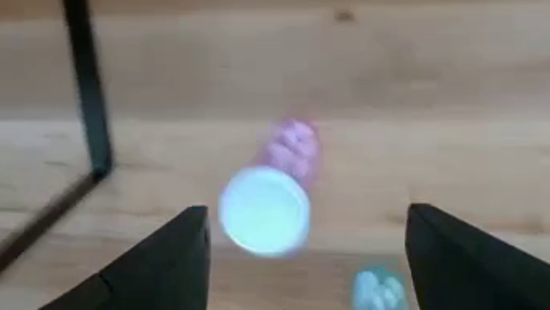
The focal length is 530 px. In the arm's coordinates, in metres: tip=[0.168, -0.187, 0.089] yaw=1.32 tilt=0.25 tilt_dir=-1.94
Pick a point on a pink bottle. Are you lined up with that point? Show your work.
Pink bottle: at (273, 191)
Spot straight below the gripper: (361, 102)
Offset right in the image ≈ -0.019 m
Offset up in the image ≈ -0.012 m
Image right, in the arm's axes = (cos(yaw), sin(yaw)) = (cos(1.32), sin(1.32)) = (0.248, 0.969)
Image up, in the arm's axes = (-sin(yaw), cos(yaw)) = (-0.969, 0.248)
Move = offset right * image right + offset up * image up = -0.019 * (0.248, 0.969) + (-0.012) * (-0.969, 0.248) = (0.007, -0.021) m
Target = tip + move = (0.168, -0.187) + (0.007, -0.021) = (0.175, -0.208) m
Distance to move = sqrt(0.007^2 + (-0.021)^2) = 0.022 m
Lined up (within 0.02 m)? 0.022 >= 0.02, so no
